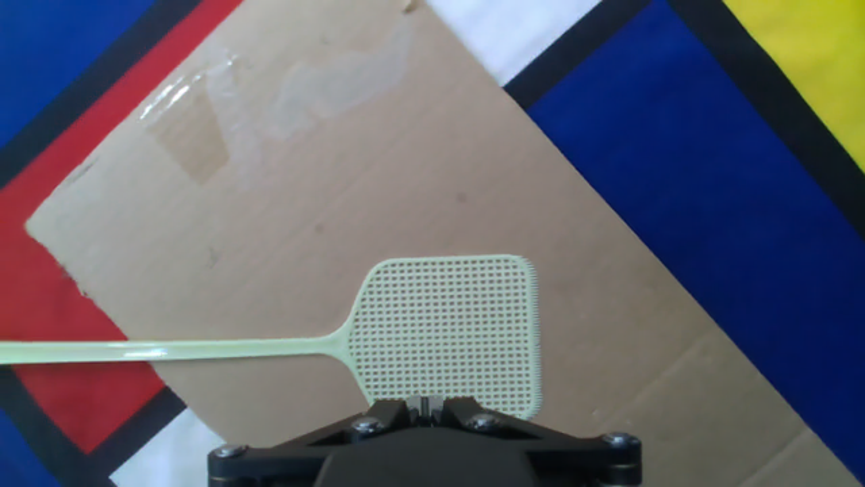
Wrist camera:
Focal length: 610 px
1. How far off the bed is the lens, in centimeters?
roughly 39.2 cm
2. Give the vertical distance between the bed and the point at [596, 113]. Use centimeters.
roughly 0.0 cm
